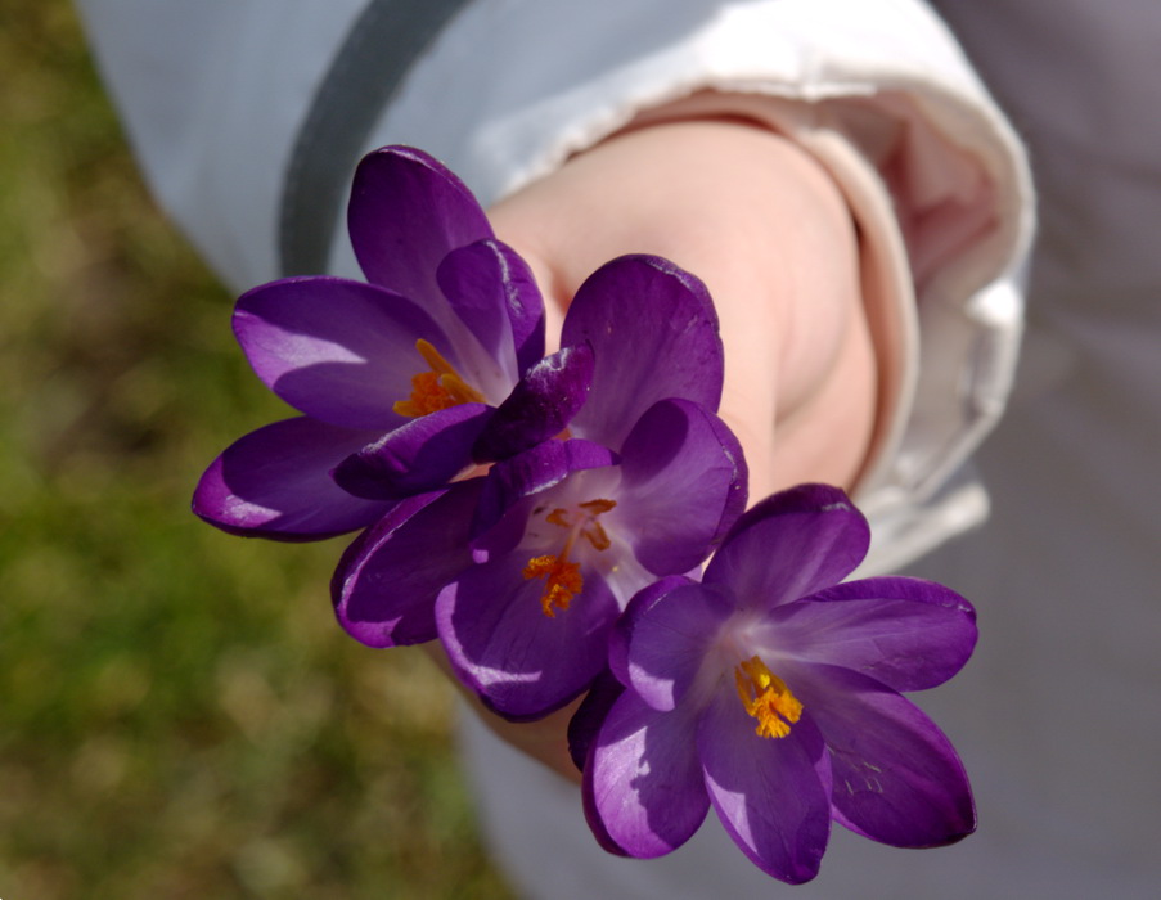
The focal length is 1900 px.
Depth of the spot at [750, 694] from the viewer?
a: 51.0 centimeters b: 23.6 centimeters
Answer: b
What is the true 3D distance from the spot at [482, 368] to the spot at [571, 117]?
a: 11.8 centimeters b: 5.6 centimeters
Answer: a
What's the distance between the crocus petal at [334, 347] and the purple crocus flower at [565, 507]?
a: 16.7 centimeters b: 3.8 centimeters c: 35.0 centimeters d: 8.0 centimeters
Answer: b
Say the depth of the orange stamen at [561, 563].
a: 23.5 centimeters b: 14.5 centimeters
Answer: a
How far does the purple crocus flower at [565, 507] lie from the point of view of this shot?
a: 16.1 centimeters b: 24.1 centimeters
Answer: b
I'd like the distance from the camera to the crocus petal at [334, 347].
a: 25.0 centimeters b: 11.4 centimeters c: 16.9 centimeters d: 36.9 centimeters
Answer: a
Is the gap between the camera and the bouquet of crocuses at [592, 532] smaller than 10 centimeters?
a: No b: Yes
Answer: a
